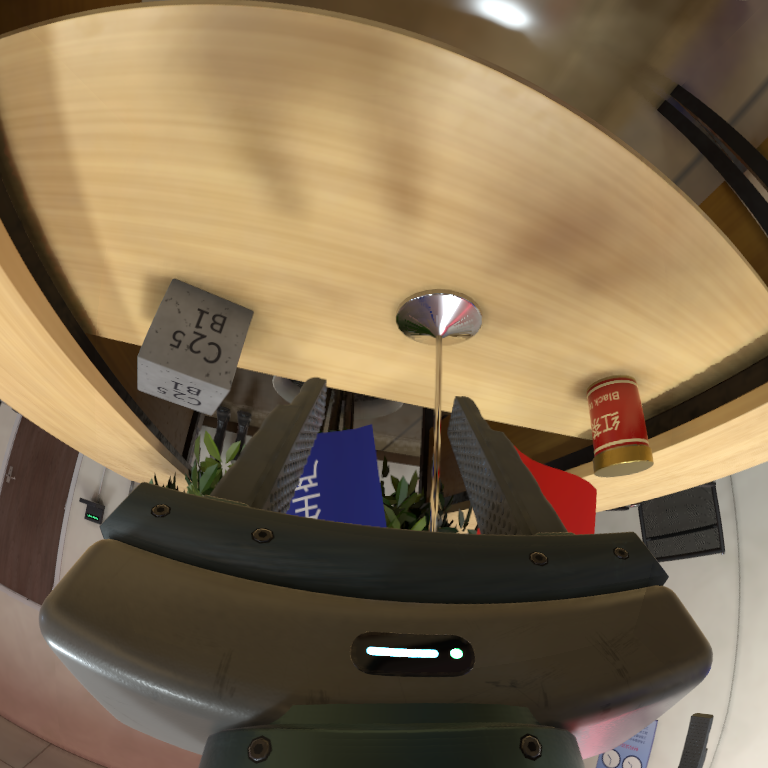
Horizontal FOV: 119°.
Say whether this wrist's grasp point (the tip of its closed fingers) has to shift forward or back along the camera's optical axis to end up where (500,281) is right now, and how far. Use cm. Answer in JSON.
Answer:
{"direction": "forward", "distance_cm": 10.7}

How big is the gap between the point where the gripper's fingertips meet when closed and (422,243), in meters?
0.15

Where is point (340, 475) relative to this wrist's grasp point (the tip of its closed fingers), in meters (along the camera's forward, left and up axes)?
(0.085, 0.038, -0.061)

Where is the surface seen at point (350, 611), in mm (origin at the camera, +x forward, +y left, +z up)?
(52, 5, -37)

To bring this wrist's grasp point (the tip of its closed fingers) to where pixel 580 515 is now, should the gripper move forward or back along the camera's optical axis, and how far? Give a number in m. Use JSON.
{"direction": "forward", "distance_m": 0.083}

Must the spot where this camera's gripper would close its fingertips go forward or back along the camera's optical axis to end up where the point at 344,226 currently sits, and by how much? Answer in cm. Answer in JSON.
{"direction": "forward", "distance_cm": 6.8}

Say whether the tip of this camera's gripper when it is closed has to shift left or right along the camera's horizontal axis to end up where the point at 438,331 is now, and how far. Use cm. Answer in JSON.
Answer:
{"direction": "right", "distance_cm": 5.1}

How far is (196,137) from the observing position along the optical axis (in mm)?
197

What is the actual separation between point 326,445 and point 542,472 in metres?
0.20

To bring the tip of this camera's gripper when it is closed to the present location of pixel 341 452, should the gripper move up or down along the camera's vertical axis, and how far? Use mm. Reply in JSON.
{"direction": "down", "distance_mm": 44}

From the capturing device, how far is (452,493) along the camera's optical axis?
1346 mm

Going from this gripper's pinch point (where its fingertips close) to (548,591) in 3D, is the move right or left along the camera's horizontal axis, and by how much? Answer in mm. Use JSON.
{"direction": "right", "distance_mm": 30}

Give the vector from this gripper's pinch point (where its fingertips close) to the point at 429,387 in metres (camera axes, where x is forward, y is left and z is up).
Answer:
(0.310, -0.062, 0.008)

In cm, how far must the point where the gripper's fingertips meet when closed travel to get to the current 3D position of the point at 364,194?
15.8

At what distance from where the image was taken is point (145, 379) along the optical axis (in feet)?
1.10

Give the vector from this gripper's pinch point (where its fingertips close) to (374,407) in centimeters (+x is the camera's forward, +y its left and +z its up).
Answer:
(109.6, 3.6, -7.0)

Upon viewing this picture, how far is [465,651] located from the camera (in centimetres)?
4.5

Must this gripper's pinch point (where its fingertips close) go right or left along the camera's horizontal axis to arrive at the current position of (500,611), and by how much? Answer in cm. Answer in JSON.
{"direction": "right", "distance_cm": 1.8}

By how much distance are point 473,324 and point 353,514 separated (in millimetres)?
216

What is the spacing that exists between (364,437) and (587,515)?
0.726ft
